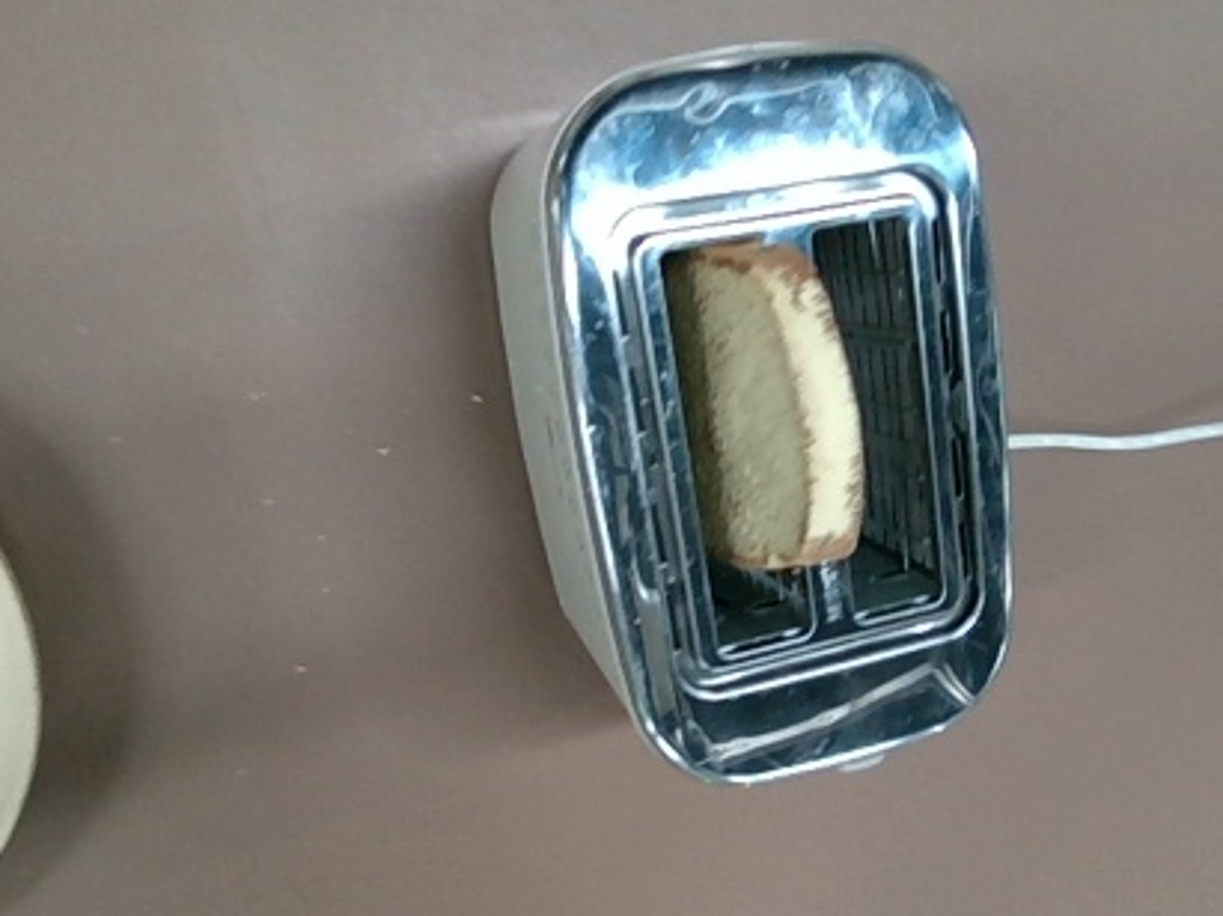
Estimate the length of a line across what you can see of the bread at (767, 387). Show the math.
Real size: about 10.2 cm
Edge pixels: (745, 243), (796, 569)
Apparent size = sqrt((796 - 745)^2 + (569 - 243)^2) = 330 px
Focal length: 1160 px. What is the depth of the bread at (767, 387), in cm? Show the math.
Depth = focal length * real size / apparent size = 1160 * 10.2 / 330 = 35.9 cm
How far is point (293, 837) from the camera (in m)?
0.56
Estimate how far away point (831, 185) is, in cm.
37.2
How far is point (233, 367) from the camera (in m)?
0.50
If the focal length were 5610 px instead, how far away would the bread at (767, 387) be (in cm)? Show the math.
Depth = focal length * real size / apparent size = 5610 * 10.2 / 330 = 173.4 cm
